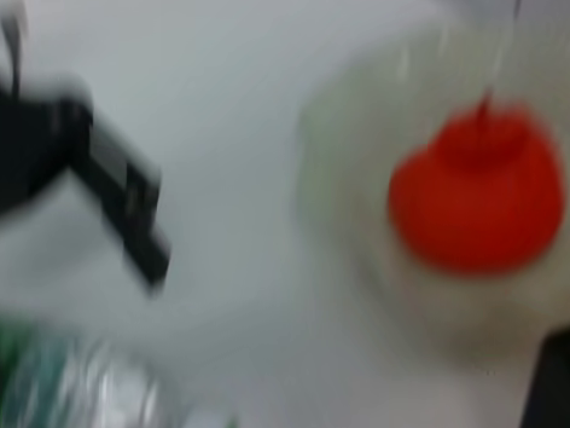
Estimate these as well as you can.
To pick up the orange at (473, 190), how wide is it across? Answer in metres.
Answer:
0.087 metres.
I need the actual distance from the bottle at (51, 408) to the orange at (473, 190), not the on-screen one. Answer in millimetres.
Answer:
225 millimetres.
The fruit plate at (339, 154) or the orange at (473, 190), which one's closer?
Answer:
The orange.
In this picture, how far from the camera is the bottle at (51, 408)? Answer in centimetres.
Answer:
32.4 centimetres.
